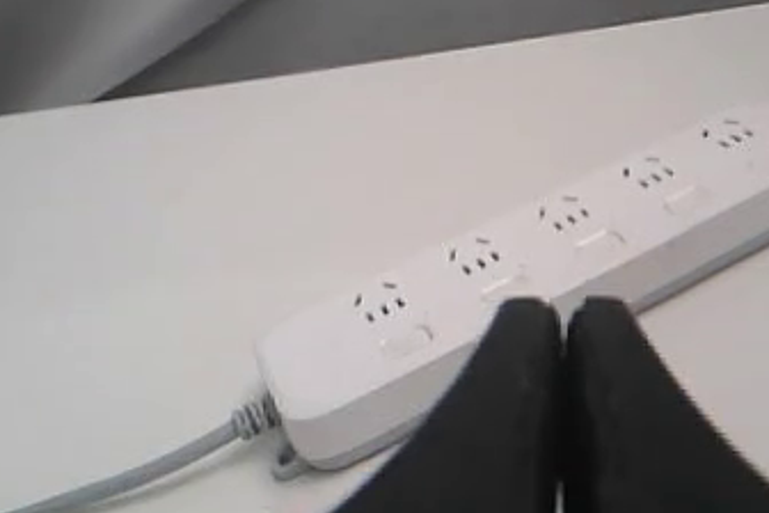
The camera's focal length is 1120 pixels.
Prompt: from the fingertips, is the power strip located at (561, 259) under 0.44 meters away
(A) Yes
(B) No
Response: A

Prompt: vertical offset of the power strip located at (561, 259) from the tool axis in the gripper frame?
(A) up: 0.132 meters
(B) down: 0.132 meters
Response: B

